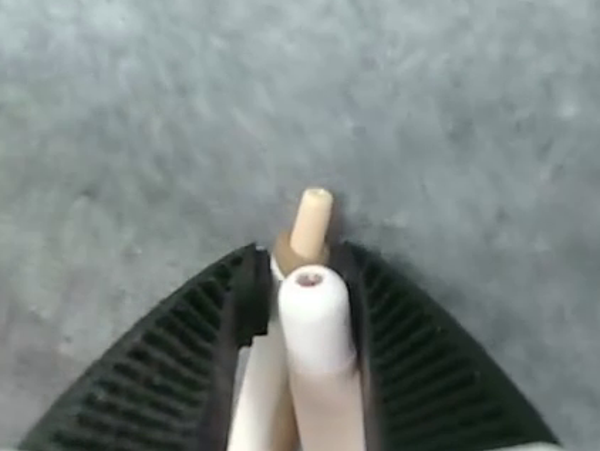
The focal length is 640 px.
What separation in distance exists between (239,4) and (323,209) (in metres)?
0.038

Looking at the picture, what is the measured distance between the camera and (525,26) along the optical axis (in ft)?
0.328

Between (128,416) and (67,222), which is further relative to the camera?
(67,222)

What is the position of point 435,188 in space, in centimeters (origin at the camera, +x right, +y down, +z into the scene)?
(2.4, -0.7, 11.5)

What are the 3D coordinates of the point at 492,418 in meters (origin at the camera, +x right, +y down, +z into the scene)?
(0.026, 0.026, 0.089)

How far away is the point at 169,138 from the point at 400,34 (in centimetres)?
4.5

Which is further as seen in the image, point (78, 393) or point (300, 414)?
point (300, 414)

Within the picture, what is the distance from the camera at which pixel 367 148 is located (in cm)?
11.3

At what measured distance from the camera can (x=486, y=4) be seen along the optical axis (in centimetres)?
10.0

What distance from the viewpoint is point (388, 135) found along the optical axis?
111 millimetres

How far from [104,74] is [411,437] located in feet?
0.257

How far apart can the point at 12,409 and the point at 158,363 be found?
6.9cm

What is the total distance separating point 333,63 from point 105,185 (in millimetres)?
49

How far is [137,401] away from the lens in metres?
0.094

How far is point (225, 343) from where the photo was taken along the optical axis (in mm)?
106

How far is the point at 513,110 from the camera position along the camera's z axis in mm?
106

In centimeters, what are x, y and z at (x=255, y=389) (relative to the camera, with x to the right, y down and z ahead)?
(-0.9, 3.2, 13.2)

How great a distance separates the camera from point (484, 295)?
0.123m

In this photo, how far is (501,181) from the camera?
0.112 m

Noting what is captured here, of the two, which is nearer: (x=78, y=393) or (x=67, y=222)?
(x=78, y=393)

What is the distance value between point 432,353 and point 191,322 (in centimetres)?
3.9
